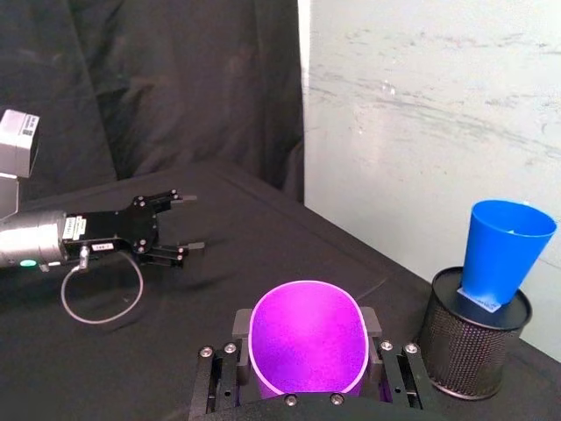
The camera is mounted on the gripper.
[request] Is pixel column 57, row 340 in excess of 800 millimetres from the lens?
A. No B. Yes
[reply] A. No
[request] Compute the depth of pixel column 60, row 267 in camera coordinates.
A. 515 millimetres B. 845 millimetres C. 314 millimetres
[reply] A. 515 millimetres
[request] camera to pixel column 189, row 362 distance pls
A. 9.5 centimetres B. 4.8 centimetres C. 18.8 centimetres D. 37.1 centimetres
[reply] D. 37.1 centimetres
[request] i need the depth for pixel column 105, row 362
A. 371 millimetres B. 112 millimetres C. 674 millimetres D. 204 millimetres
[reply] A. 371 millimetres
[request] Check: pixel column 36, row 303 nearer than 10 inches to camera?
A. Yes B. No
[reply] B. No
